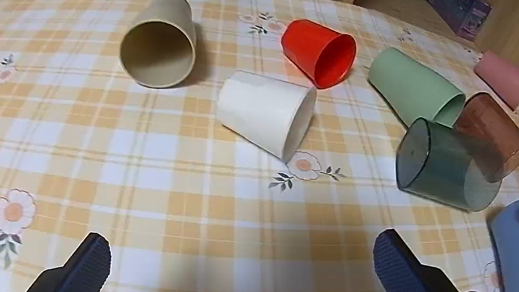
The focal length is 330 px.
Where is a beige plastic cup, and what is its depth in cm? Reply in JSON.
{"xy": [157, 48], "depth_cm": 31.6}
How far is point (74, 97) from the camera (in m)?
0.29
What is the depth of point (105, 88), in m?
0.30
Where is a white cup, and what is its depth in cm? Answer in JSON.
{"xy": [270, 111], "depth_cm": 24.1}
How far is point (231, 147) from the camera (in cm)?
27.9
